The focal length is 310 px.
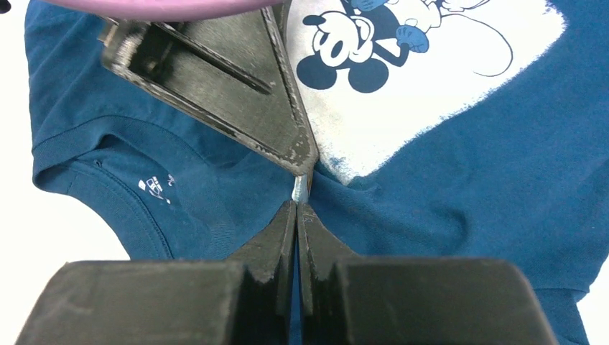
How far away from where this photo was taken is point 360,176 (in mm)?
183

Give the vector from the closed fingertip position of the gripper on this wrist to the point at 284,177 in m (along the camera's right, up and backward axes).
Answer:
(-0.007, 0.015, -0.037)

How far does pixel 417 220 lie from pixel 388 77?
0.093 metres

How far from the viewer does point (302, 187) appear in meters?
0.149

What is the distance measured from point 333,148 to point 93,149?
0.166m

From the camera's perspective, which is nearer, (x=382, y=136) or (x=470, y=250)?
(x=470, y=250)

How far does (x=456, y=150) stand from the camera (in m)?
0.177

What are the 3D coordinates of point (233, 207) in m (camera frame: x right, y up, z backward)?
(-0.041, -0.021, -0.183)

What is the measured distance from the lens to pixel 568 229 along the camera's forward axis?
0.497 feet

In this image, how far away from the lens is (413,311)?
0.102ft

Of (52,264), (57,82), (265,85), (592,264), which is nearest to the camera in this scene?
(265,85)

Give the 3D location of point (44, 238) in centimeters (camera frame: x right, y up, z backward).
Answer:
(-17.5, -4.5, -20.9)

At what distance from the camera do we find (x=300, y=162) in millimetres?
128

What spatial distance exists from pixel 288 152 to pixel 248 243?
4.6 cm

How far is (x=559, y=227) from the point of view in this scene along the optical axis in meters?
0.151

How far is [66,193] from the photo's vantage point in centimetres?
21.2

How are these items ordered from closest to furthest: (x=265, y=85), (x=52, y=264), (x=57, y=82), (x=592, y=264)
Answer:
(x=265, y=85)
(x=592, y=264)
(x=52, y=264)
(x=57, y=82)

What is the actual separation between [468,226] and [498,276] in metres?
0.135

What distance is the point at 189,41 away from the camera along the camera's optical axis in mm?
119

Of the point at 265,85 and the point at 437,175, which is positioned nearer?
the point at 265,85

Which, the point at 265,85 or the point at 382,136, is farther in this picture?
the point at 382,136

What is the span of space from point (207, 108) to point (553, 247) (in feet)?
0.566

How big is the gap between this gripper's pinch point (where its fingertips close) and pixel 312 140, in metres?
0.038

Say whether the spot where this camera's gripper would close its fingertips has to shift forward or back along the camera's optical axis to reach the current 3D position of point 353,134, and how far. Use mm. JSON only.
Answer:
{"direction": "forward", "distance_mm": 41}

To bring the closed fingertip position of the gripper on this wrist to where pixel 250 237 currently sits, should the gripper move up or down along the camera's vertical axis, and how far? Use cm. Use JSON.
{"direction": "down", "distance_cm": 1.9}

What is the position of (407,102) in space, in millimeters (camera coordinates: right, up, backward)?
(65, 43, -191)
